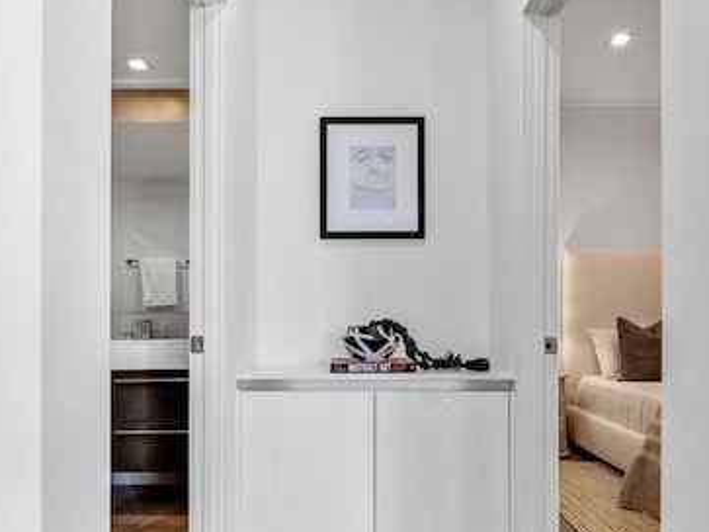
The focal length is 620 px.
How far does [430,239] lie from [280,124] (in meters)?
0.85

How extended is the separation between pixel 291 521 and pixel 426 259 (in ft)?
4.11

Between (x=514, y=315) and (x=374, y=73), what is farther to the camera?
(x=374, y=73)

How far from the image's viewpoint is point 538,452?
7.01 ft

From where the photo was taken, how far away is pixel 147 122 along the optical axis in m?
3.94

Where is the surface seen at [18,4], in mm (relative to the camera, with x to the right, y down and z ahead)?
(-472, -363, 913)

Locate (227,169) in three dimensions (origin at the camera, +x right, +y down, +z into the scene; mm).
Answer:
(-444, -333, 2222)

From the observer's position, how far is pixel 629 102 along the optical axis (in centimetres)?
482

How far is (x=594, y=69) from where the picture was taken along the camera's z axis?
14.5 feet

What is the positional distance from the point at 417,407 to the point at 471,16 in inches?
69.0

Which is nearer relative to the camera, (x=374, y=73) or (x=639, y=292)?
(x=374, y=73)

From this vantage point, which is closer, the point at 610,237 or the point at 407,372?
the point at 407,372

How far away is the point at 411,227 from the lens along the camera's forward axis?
110 inches

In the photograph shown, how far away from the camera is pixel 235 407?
7.32 ft

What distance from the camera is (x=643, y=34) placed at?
391cm

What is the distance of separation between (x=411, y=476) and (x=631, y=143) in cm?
370

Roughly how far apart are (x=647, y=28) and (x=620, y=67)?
573 mm

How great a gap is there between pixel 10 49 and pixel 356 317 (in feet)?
6.59

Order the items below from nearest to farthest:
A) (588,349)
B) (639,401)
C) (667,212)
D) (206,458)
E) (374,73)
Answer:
1. (667,212)
2. (206,458)
3. (374,73)
4. (639,401)
5. (588,349)

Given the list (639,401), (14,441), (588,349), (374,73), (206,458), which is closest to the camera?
(14,441)

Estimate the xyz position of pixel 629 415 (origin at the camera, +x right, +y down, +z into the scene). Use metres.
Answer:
(1.69, 0.92, 3.71)

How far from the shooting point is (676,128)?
45.0 inches

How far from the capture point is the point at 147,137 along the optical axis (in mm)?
3944
